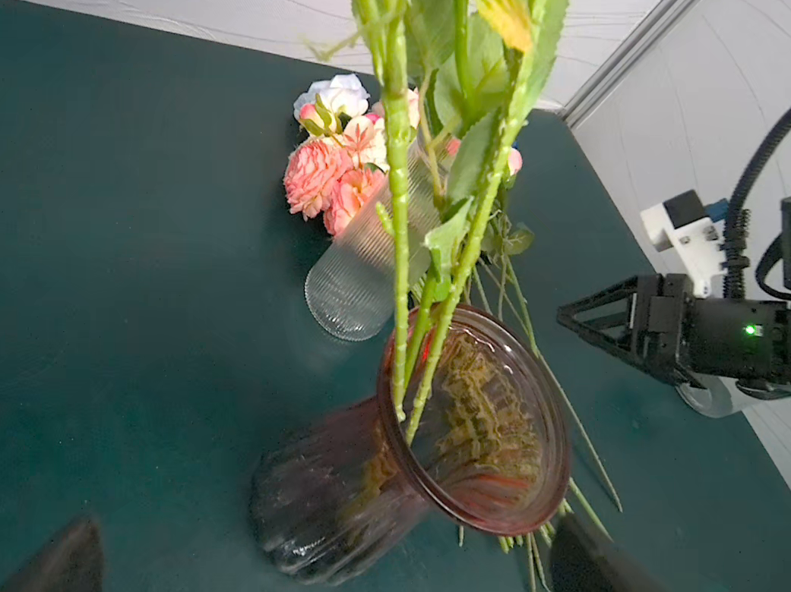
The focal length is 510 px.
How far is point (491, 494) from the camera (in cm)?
22.5
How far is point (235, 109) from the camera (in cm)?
57.1
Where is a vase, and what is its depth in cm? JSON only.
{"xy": [346, 486], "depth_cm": 27.2}
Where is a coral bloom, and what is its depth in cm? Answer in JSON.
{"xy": [321, 159], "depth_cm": 48.0}
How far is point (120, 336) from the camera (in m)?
0.393
